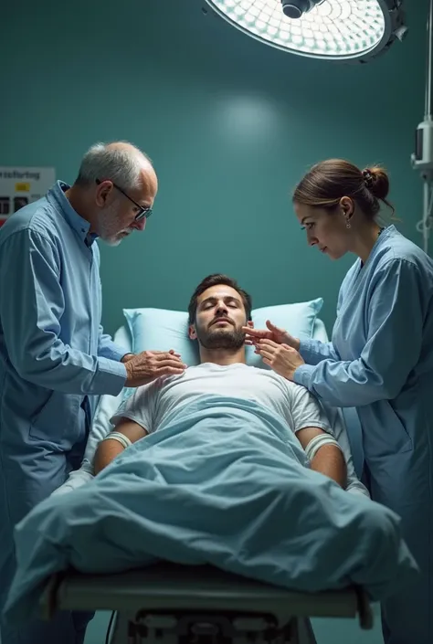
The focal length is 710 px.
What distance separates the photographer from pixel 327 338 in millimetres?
2715

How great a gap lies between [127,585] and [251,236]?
6.11 ft

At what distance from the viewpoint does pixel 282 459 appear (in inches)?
57.0

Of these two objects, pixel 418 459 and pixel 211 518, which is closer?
pixel 211 518

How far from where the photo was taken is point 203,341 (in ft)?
7.86

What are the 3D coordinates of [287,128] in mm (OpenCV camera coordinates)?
(285, -780, 2861)

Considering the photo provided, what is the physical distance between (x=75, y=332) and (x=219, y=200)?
3.76 ft

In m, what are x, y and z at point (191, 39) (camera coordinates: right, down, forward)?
(-0.10, -1.12, 2.82)

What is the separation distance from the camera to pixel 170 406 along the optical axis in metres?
2.07

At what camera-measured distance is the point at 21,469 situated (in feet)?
5.95

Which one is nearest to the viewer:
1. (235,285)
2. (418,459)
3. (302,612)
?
(302,612)

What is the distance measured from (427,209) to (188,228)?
0.93 meters

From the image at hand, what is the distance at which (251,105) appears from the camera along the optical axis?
2.85 m

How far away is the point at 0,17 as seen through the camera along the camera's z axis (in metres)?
2.78

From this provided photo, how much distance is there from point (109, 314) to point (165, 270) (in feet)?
0.96

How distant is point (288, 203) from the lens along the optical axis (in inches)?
113

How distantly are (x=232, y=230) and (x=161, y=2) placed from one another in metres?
0.94

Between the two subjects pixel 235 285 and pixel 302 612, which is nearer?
pixel 302 612

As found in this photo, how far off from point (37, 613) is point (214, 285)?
56.8 inches

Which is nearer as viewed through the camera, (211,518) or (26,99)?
(211,518)

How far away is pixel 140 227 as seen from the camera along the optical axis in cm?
204

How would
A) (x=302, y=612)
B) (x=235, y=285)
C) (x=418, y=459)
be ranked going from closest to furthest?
(x=302, y=612)
(x=418, y=459)
(x=235, y=285)

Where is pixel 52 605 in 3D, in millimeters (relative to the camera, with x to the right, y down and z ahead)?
(-284, 490, 1229)
